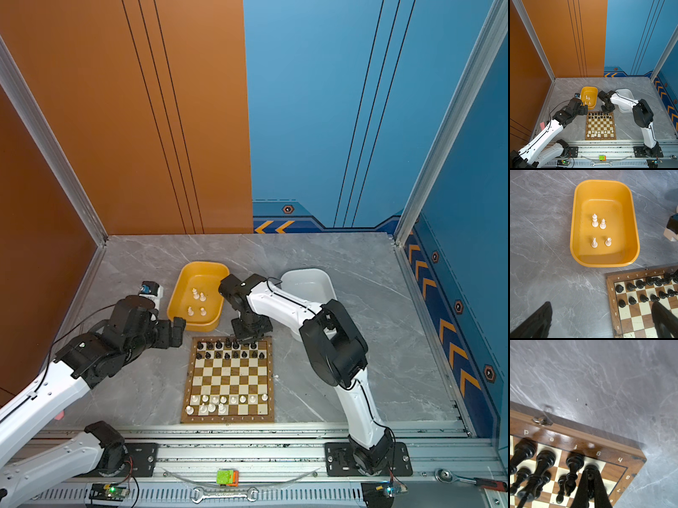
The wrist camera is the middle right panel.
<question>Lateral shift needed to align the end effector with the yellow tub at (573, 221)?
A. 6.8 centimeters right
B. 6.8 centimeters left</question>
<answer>B</answer>
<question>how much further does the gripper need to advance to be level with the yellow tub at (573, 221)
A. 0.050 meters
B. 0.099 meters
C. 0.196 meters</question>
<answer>C</answer>
